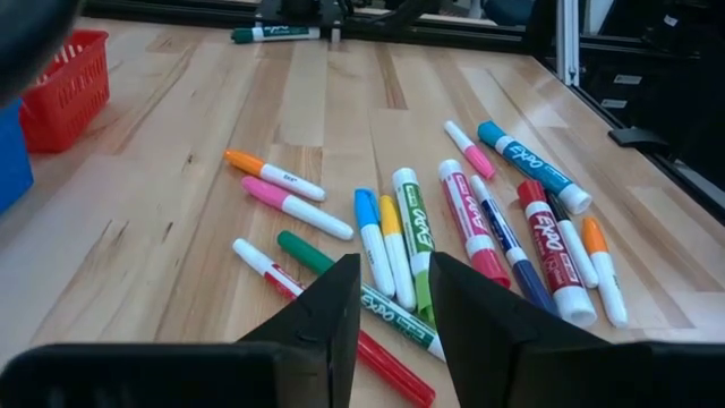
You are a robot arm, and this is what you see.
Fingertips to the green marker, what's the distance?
~0.123 meters
